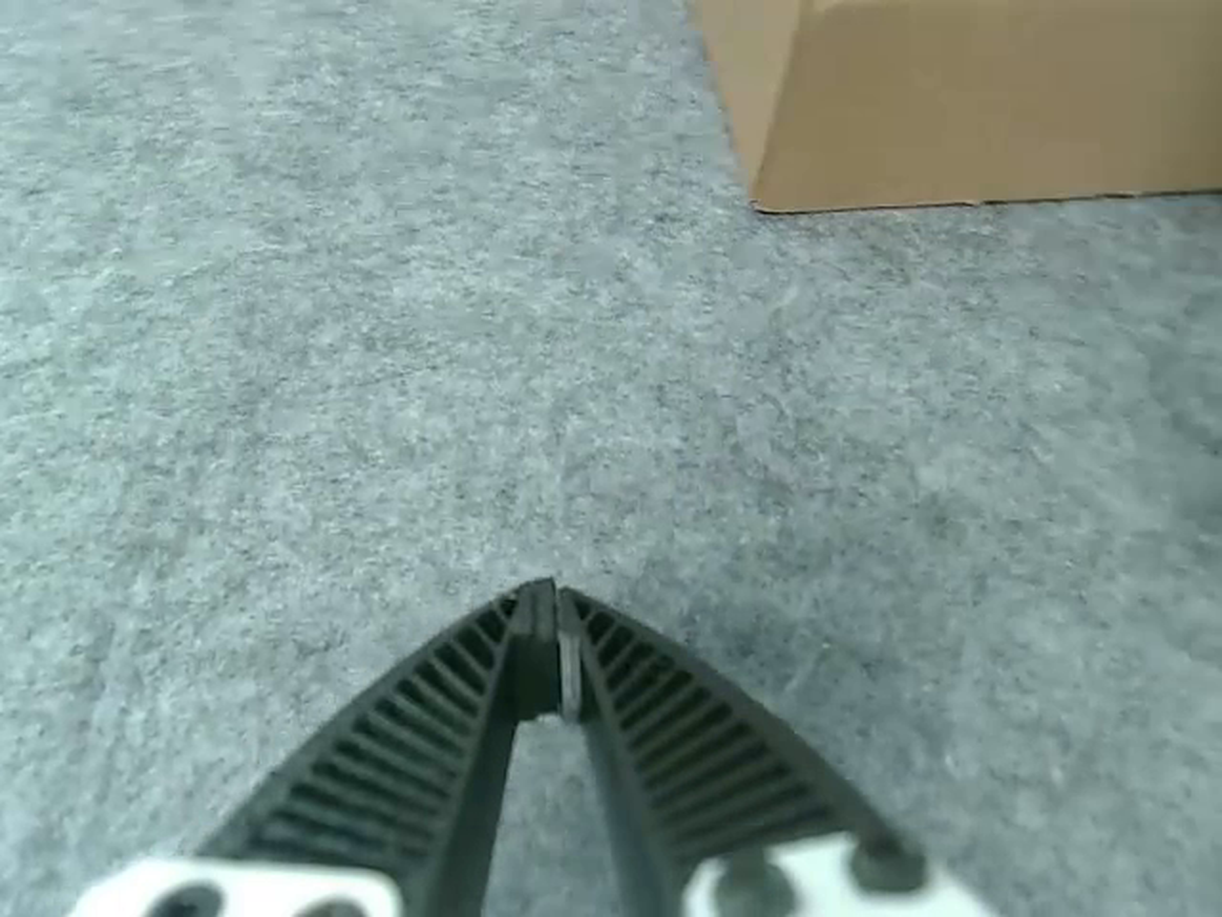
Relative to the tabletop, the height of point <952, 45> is 5.4 cm.
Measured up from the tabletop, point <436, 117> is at 0.0 cm.
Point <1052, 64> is 4.8 cm above the tabletop.
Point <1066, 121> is 3.0 cm above the tabletop.
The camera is 17.9 cm above the tabletop.
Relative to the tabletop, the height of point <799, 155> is 2.1 cm.
